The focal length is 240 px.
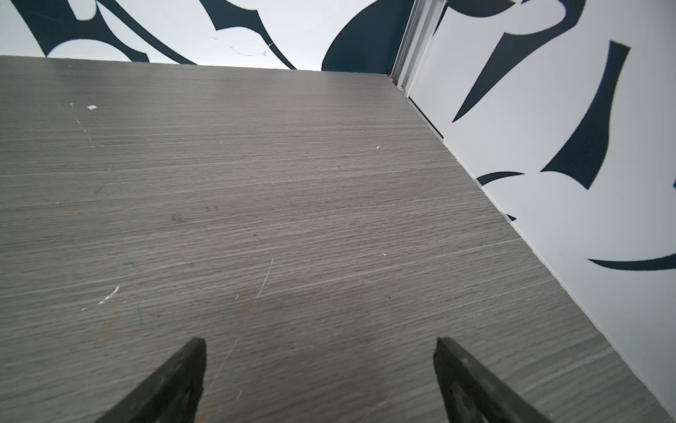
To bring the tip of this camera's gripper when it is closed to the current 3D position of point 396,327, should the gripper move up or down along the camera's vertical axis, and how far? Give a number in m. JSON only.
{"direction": "down", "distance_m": 0.021}

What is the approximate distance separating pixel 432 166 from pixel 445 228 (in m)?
0.09

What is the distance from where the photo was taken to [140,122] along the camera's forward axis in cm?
25.2

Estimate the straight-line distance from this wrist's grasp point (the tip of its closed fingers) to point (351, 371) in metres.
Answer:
0.06

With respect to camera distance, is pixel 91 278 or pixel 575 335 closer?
pixel 91 278

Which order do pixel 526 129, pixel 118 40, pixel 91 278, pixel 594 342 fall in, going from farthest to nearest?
1. pixel 118 40
2. pixel 526 129
3. pixel 594 342
4. pixel 91 278

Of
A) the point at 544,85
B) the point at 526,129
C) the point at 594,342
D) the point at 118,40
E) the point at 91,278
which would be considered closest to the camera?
the point at 91,278

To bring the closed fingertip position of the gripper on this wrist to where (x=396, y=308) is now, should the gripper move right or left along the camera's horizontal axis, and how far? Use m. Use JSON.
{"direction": "right", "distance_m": 0.054}

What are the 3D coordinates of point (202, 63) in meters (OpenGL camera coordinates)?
(-0.188, 0.222, -0.373)

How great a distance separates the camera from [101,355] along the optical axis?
0.418 feet

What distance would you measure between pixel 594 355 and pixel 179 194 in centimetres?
33.6

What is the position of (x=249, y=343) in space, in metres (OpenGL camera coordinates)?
(-0.044, -0.073, -0.141)

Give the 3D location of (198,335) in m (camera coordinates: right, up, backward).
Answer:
(-0.073, -0.067, -0.140)

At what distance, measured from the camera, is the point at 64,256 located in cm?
15.6

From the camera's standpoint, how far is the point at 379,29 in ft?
1.32

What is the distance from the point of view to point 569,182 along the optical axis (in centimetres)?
24.6

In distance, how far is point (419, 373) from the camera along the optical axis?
0.14 metres

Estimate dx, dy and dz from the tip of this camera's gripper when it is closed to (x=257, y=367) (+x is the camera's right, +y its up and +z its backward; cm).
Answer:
(-3.6, -3.1, -4.0)

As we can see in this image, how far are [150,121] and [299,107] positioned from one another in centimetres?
17.0

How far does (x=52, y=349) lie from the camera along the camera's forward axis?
12.6 centimetres

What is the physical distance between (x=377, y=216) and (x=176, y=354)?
0.589 feet

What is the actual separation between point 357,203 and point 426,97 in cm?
32.0

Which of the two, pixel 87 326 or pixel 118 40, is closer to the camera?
pixel 87 326

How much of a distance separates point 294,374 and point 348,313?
48mm

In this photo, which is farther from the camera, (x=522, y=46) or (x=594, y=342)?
(x=522, y=46)

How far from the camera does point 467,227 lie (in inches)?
9.03

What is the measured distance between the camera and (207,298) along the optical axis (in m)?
0.15
